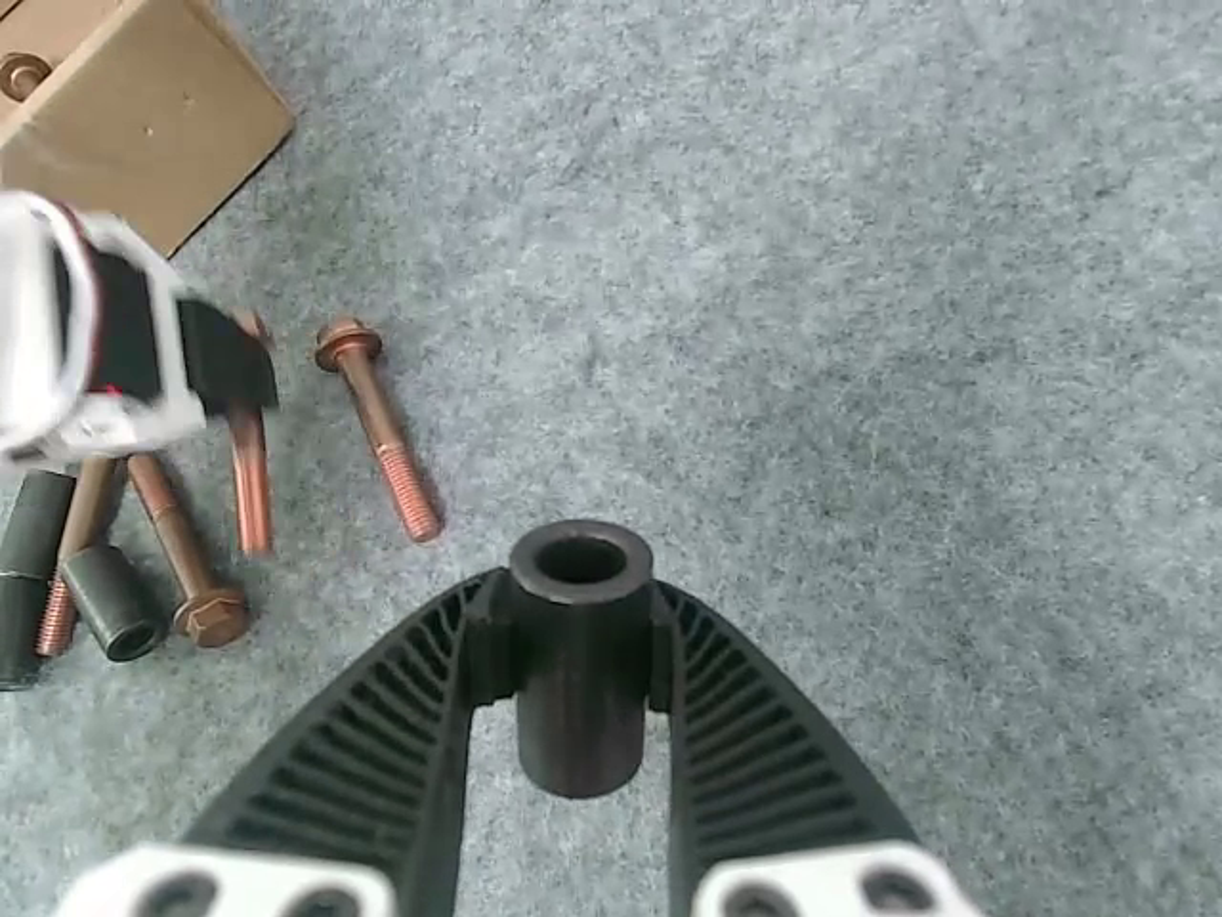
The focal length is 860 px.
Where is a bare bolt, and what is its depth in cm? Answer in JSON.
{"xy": [350, 344], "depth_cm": 26.6}
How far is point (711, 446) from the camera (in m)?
0.238
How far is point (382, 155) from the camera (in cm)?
30.2
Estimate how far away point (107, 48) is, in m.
0.253
